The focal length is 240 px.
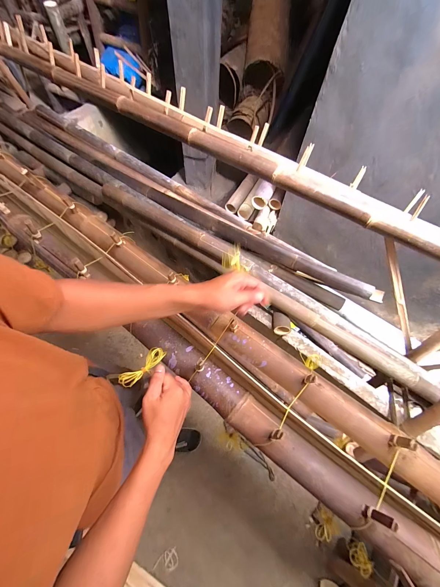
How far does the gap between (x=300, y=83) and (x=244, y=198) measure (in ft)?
2.535

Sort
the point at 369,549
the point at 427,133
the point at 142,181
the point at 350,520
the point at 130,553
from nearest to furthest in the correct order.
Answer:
1. the point at 130,553
2. the point at 350,520
3. the point at 427,133
4. the point at 369,549
5. the point at 142,181

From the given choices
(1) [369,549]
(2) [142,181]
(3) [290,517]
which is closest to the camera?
(1) [369,549]

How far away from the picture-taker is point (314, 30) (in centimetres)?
124.2

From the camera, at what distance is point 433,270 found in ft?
3.320

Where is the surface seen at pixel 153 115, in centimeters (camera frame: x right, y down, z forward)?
(-26.4, -70.9, 96.5)

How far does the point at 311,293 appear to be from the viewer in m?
1.179

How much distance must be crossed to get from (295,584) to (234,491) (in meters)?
0.403

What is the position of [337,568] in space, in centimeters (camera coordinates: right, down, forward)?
(48.9, 114.2, 100.4)

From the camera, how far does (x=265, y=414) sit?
47.4 centimetres

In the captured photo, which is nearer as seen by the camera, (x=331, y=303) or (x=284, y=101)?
(x=331, y=303)

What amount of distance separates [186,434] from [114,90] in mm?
1598

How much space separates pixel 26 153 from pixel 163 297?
2.013 metres

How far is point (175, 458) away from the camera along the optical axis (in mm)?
1290

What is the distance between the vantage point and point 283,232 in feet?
4.752

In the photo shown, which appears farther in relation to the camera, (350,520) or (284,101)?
(284,101)

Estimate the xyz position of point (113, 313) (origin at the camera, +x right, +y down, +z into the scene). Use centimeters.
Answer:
(-17.3, 3.3, 39.1)

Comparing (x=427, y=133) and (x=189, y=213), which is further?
(x=189, y=213)

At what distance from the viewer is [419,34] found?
2.023ft

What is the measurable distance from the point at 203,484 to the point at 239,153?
152.3 cm

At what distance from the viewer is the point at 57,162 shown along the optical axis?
1570 mm

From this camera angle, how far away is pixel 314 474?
431 millimetres

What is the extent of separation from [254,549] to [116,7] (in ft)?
10.910
